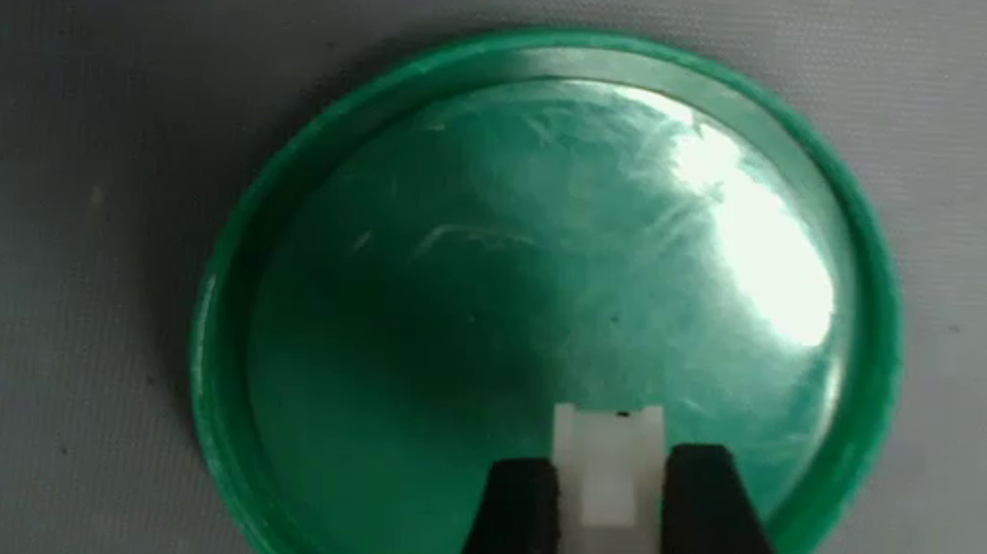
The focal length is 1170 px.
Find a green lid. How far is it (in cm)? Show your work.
Location: (514, 321)
Edges: (192, 394), (886, 252)
Size in the image = sqrt((886 - 192)^2 + (394 - 252)^2) = 708 px
True size: about 8.9 cm
Distance from the camera = focal length * true size / size in the image = 1170 * 8.9 / 708 = 14.7 cm
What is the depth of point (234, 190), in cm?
14.3
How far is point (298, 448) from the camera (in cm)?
15.2
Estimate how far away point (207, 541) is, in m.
0.159
